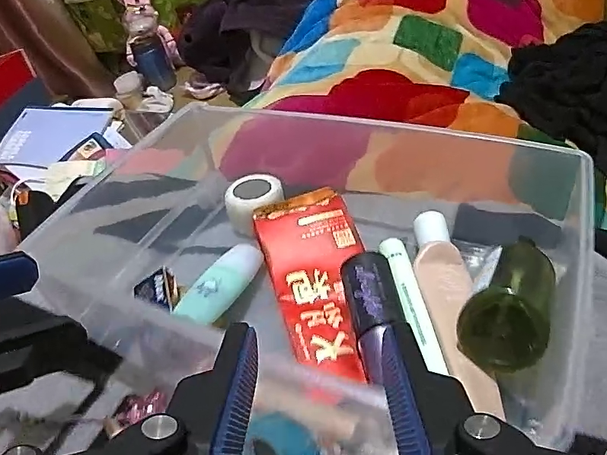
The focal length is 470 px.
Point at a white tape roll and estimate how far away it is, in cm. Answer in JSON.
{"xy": [253, 190], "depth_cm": 30.5}
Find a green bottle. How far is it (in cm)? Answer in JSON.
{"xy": [507, 312], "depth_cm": 17.4}
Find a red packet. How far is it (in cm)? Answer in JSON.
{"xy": [317, 281], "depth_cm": 25.1}
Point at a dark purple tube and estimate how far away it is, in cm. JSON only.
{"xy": [374, 304], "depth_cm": 21.2}
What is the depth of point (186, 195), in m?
0.321
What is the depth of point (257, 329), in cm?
24.9
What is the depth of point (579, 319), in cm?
13.7
